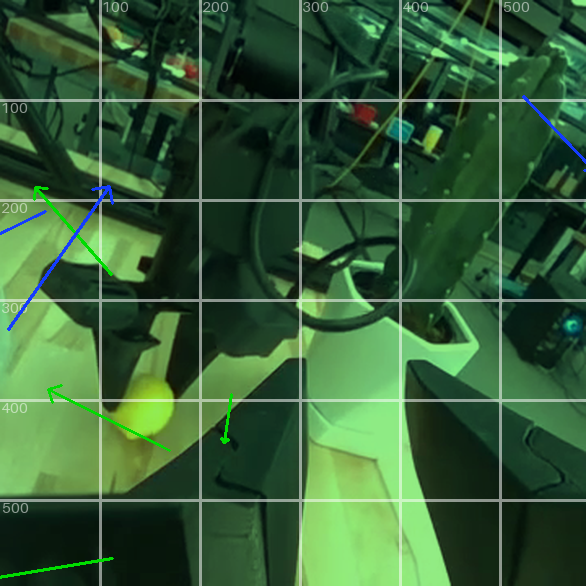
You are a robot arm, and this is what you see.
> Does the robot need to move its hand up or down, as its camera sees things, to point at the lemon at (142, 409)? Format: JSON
{"estimate": "down"}
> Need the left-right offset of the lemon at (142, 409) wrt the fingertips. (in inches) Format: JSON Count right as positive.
{"right_in": -5.2}
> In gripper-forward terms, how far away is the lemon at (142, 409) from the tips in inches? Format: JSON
{"estimate_in": 8.5}
